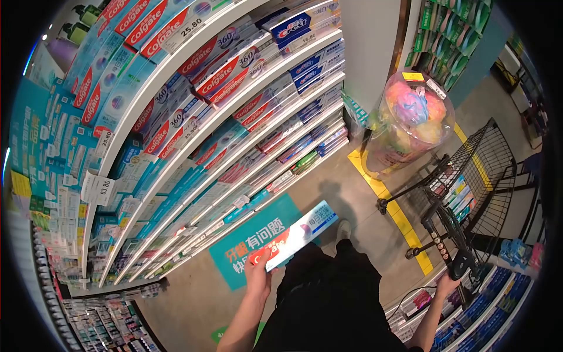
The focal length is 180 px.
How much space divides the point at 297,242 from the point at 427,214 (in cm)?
41.9

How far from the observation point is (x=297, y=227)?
15.88 inches

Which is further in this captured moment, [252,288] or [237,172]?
[237,172]

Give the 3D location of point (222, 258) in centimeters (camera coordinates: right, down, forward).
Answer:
(-57.3, 81.4, 160.6)

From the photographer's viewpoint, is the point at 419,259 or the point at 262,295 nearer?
the point at 262,295

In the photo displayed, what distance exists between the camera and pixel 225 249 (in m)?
1.578

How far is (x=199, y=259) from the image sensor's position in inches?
64.98

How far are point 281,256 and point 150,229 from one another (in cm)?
82.3

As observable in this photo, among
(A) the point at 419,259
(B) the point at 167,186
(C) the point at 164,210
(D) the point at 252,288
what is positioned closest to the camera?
(D) the point at 252,288

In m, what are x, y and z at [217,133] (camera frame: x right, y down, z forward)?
(-0.222, -0.153, 0.595)

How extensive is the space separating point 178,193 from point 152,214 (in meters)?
0.195

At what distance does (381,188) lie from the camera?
125.3 cm

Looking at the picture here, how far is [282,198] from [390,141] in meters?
1.051

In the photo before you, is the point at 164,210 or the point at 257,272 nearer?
the point at 257,272

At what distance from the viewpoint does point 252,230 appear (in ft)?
5.123

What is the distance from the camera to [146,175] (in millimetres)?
478

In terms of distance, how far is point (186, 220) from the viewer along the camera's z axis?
94.6 cm

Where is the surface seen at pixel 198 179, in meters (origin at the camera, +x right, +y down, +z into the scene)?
(-0.342, 0.010, 0.697)

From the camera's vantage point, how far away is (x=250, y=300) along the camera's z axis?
33.4 cm

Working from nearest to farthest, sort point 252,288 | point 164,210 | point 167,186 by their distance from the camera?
point 252,288
point 167,186
point 164,210

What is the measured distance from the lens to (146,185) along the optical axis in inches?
19.93

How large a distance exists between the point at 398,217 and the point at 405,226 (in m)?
0.102

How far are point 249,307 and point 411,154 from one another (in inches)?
29.27
